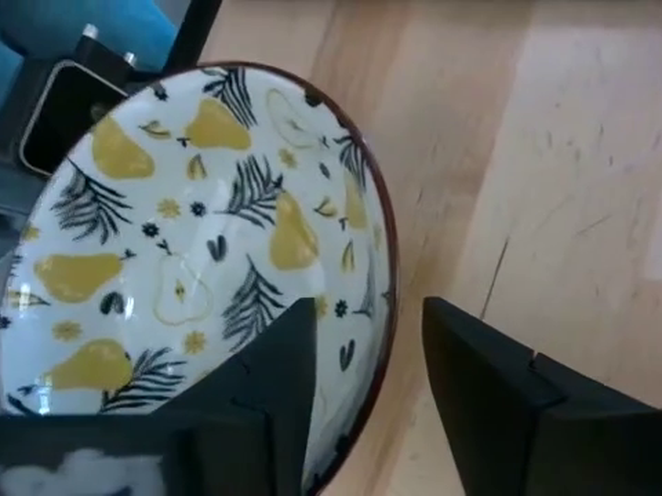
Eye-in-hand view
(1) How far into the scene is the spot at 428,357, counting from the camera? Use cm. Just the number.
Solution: 10.2
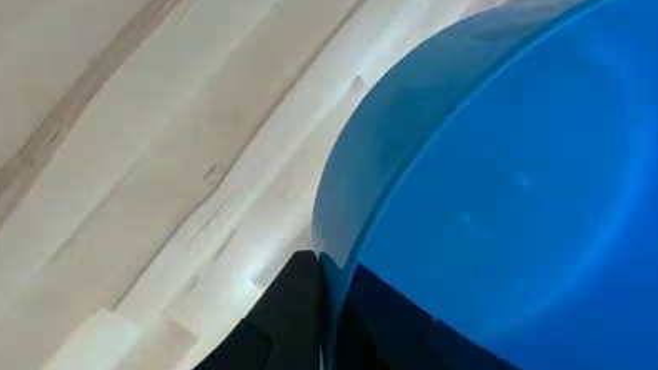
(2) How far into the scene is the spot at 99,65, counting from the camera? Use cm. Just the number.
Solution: 27.2
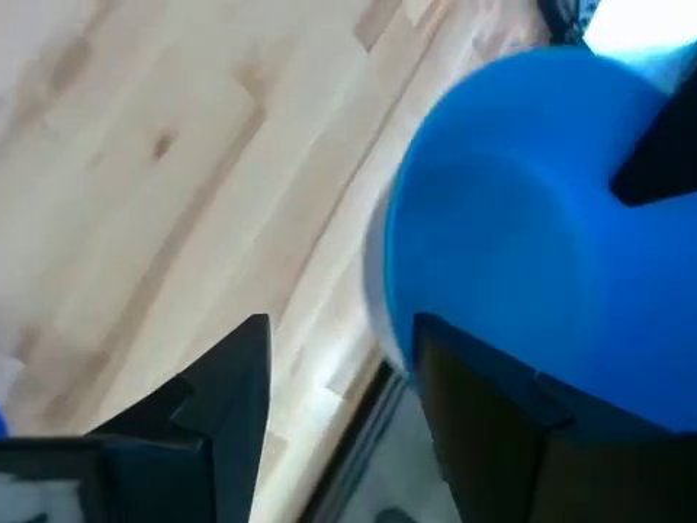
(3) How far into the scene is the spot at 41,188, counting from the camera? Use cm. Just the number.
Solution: 25.1
